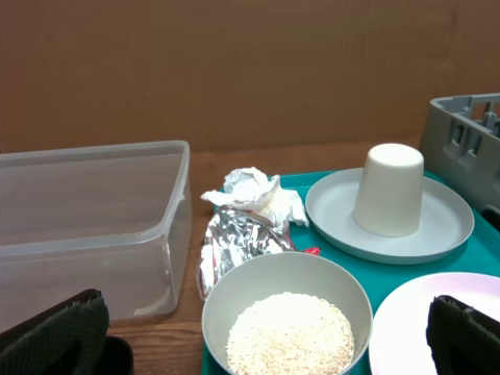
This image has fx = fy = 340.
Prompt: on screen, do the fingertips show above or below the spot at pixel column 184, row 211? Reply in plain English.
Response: In the picture, the fingertips are below the spot at pixel column 184, row 211.

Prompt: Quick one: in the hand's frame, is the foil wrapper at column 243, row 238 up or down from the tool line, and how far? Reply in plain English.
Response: The gripper's vertical error to the foil wrapper at column 243, row 238, expressed in its own frame, is 11.3 centimeters down.

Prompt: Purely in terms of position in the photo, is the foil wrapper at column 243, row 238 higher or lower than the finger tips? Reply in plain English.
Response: In the photo, the foil wrapper at column 243, row 238 appears higher than the finger tips.

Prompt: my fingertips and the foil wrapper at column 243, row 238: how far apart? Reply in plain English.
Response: Straight-line range from the fingertips to the foil wrapper at column 243, row 238: 23.0 centimeters.

